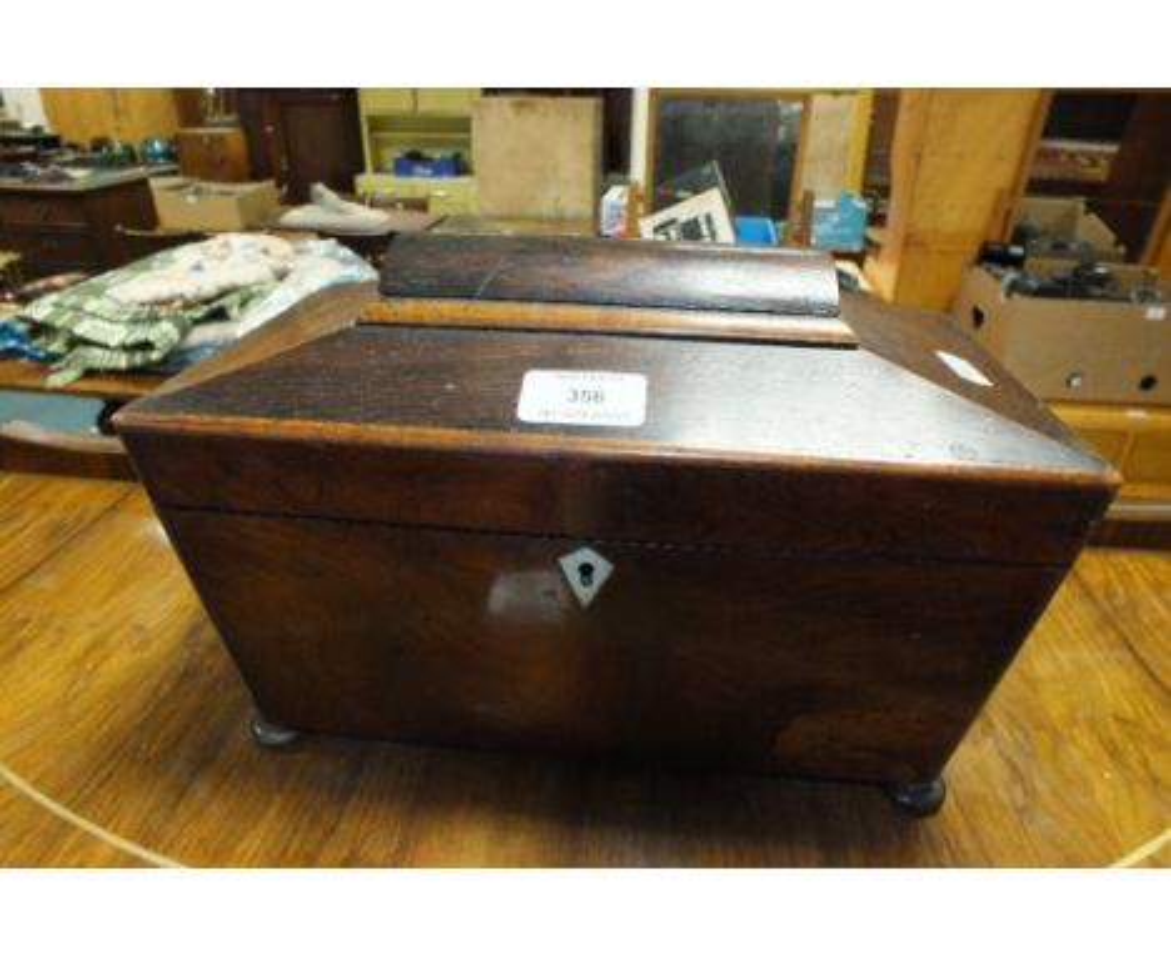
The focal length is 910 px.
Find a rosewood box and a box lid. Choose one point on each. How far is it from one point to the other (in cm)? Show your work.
Rosewood box: at (621, 511), depth ≈ 27.7 cm
Box lid: at (659, 419), depth ≈ 27.7 cm
Difference in the image plane ≈ 3.0 cm
Depth difference = 27.7 - 27.7 = 0.0 cm
Distance = sqrt(difference in the image plane^2 + depth difference^2) = sqrt(3.0^2 + 0.0^2) = 3.0 cm
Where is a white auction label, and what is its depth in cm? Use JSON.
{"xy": [581, 399], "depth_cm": 28.4}
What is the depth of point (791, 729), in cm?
31.9
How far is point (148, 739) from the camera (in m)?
0.360
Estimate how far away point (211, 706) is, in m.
0.377
